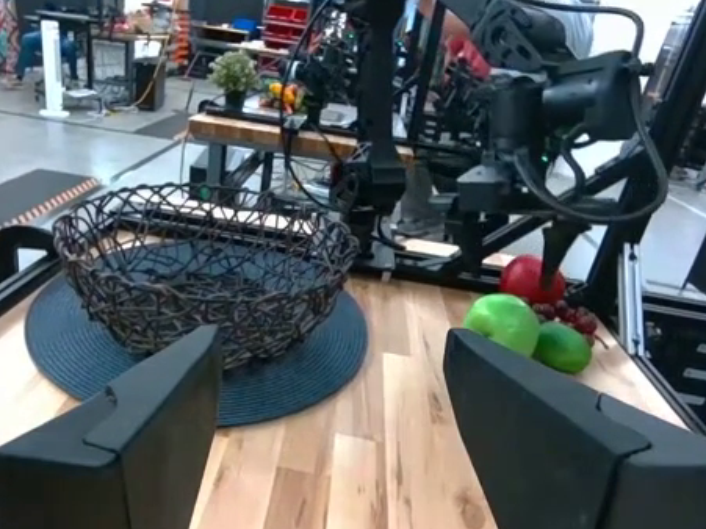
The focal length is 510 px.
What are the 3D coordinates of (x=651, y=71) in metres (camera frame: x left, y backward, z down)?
(-0.271, -0.490, -0.176)

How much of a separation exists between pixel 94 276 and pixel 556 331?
1.622ft

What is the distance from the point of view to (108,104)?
17.162 feet

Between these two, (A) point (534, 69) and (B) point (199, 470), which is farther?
(A) point (534, 69)

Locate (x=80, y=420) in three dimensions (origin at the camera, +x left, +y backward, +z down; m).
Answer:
(0.035, -0.061, 0.020)

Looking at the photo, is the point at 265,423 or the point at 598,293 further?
the point at 598,293

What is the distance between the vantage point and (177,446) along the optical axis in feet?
0.241

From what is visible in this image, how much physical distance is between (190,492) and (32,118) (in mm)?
5517

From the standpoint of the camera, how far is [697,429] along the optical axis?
0.554 meters

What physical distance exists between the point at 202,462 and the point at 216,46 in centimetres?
584.5

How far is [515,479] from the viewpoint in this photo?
82 mm

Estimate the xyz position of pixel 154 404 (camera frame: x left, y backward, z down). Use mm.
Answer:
(27, -67, 19)

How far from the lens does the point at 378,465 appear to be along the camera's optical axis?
16.58 inches

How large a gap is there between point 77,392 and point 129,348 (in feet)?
0.191

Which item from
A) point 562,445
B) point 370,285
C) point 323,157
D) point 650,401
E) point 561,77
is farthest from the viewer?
point 323,157

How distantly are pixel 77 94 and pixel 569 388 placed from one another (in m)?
5.910

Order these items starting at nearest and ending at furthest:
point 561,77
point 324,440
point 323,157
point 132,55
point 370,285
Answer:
1. point 324,440
2. point 561,77
3. point 370,285
4. point 323,157
5. point 132,55

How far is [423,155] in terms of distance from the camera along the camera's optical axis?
192.2 centimetres

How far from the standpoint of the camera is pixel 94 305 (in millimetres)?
433

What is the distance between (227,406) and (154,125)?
199.49 inches

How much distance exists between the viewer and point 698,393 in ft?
2.586

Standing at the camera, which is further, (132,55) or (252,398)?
(132,55)

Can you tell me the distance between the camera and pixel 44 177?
3.224 m
